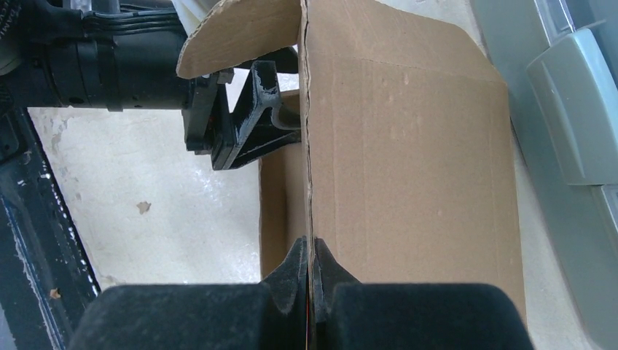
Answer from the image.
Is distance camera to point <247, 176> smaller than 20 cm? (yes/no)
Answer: no
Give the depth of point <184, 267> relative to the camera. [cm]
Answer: 33.9 cm
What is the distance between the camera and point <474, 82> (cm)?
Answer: 22.2 cm
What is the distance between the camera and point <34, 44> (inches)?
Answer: 5.4 in
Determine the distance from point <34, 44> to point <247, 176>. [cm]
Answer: 21.2 cm
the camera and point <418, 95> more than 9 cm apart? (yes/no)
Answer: yes
